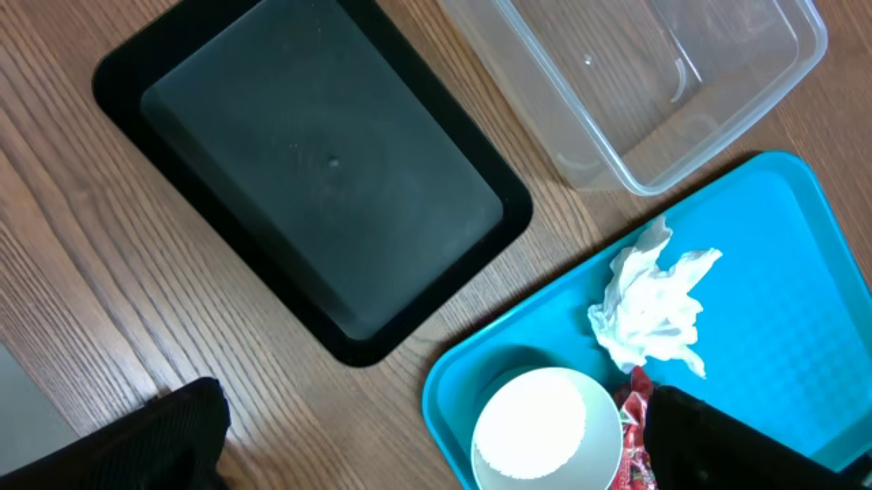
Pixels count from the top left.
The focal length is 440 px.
Prompt: Measure the sideways offset of the black tray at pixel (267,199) from the jaws.
Response: 13.0 centimetres left

Prompt: Distance from the jaw tips to the black tray along the approach axis?
Response: around 24.8 centimetres

